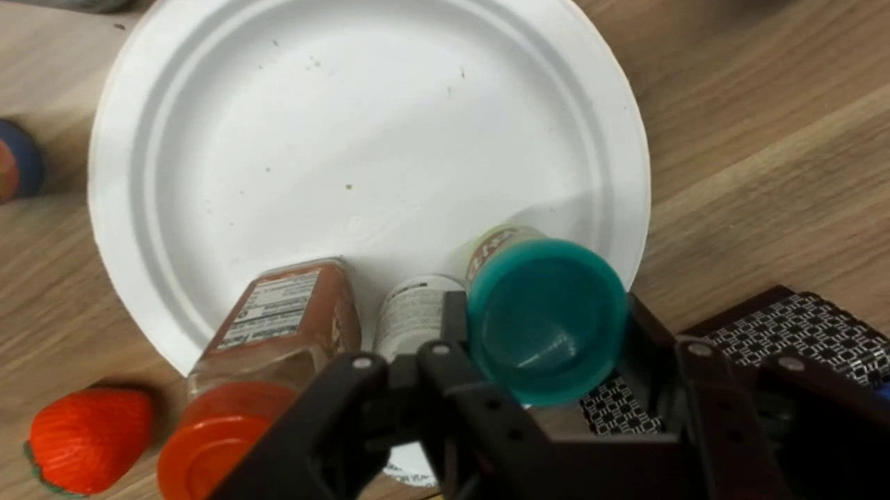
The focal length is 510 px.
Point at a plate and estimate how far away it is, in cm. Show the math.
Pixel: (350, 129)
Opposite edges: (89, 199), (640, 118)
Apparent size = √((640 - 89)² + (199 - 118)²) = 557 px
Real size ≈ 21.0 cm
Depth = focal length × real size / apparent size = 510 × 21.0 / 557 = 19.2 cm
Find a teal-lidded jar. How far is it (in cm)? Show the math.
Pixel: (545, 289)
Opposite edges: (468, 303), (623, 334)
Apparent size = √((623 - 468)² + (334 - 303)²) = 158 px
Real size ≈ 4.8 cm
Depth = focal length × real size / apparent size = 510 × 4.8 / 158 = 15.5 cm
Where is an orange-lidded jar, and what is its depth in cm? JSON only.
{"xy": [288, 327], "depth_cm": 16.7}
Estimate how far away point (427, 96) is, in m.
0.204
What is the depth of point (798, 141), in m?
0.220
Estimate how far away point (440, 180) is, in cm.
21.7
